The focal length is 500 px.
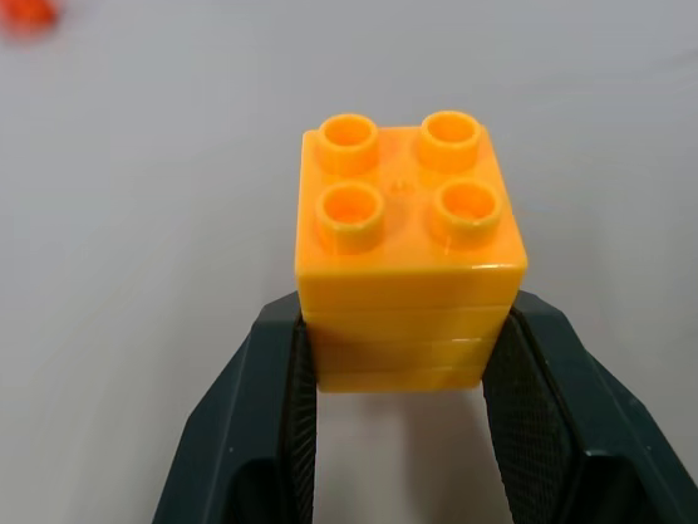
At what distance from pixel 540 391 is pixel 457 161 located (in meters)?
0.037

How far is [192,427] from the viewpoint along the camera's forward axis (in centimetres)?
6.3

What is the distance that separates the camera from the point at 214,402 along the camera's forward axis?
0.217ft

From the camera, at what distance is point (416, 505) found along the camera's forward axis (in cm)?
9.6

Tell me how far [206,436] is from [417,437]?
0.052 m

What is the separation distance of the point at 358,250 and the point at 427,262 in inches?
0.40

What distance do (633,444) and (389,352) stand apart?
0.039 metres

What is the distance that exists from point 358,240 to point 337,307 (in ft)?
0.040

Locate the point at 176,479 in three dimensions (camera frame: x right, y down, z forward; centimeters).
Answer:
(-2.1, 2.6, 5.8)

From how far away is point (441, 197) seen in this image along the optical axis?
73mm

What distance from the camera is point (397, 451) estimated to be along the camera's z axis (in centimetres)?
10.0

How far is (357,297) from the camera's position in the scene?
7.5 cm

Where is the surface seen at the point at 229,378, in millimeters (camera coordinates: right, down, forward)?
(-17, 17, 70)

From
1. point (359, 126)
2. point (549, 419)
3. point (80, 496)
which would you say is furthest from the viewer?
point (80, 496)

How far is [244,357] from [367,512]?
0.048 metres

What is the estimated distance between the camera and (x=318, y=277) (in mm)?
72

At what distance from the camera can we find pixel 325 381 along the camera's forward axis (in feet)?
0.314

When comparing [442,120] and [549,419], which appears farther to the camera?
[442,120]

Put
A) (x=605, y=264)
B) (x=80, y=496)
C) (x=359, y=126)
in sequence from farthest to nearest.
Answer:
(x=605, y=264)
(x=80, y=496)
(x=359, y=126)

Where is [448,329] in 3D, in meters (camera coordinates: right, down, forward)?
(0.016, 0.011, 0.080)

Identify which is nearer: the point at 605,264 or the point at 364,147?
the point at 364,147

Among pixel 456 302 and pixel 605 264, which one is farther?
pixel 605 264

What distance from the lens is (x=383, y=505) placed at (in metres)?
0.097
